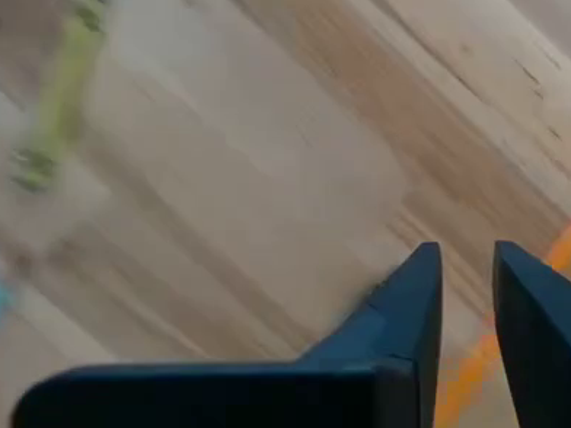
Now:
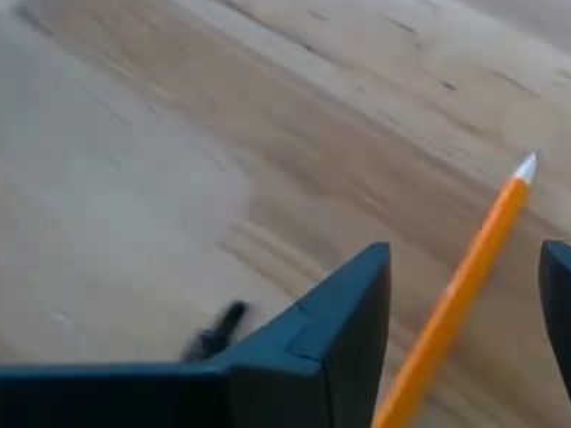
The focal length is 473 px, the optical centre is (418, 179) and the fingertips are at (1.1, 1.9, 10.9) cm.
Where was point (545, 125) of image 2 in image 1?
out of view
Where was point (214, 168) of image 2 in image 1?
[383, 164]
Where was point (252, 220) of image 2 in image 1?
[409, 210]
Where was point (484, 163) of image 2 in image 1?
[566, 196]
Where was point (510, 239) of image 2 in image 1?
out of view
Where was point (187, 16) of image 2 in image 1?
[367, 27]
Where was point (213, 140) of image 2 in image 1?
[383, 141]
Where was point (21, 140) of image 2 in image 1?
[237, 111]
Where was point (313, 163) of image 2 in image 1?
[452, 175]
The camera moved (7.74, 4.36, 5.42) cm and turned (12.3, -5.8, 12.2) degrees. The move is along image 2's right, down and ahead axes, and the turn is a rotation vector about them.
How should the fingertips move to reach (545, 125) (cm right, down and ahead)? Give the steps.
Match in image 1: out of view, so can't triangulate
Estimated depth ~ 16.6 cm
Right of the camera = (x - centre x) * depth / focal length = (545 - 418) * 16.6 / 473 = 4.5 cm
Down from the camera = (y - centre y) * depth / focal length = (125 - 179) * 16.6 / 473 = -1.9 cm
From the fingertips = (right, down, depth) - fingertips = (4.5, -1.9, 16.6) - (1.1, 1.9, 10.9) = (3.4, -3.8, 5.7) cm
Would the fingertips close on that exact spot? no
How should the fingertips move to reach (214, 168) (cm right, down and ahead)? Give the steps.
Match in image 1: (383, 164)
Lens distortion: small
Without the rotation = (383, 164) rotated by (-12.3, 5.8, -12.2) degrees = (439, 269)
Shift in x = 439 - 214 = 225 px
Pixels from centre = 439 - 418 = 21 px
Depth = (focal length * move right - pixels from centre * move ahead) / shift = (473 * 7.74 - 21 * 5.42) / 225 = (3661.02 - 113.82) / 225 = 3547.2 / 225 = 15.8 cm
Right of the camera = (x - centre x) * depth / focal length = (214 - 418) * 15.8 / 473 = -6.8 cm
Down from the camera = (y - centre y) * depth / focal length = (168 - 179) * 15.8 / 473 = -0.4 cm
From the fingertips = (right, down, depth) - fingertips = (-6.8, -0.4, 15.8) - (1.1, 1.9, 10.9) = (-7.9, -2.3, 4.9) cm
Would the fingertips close on that exact spot? no
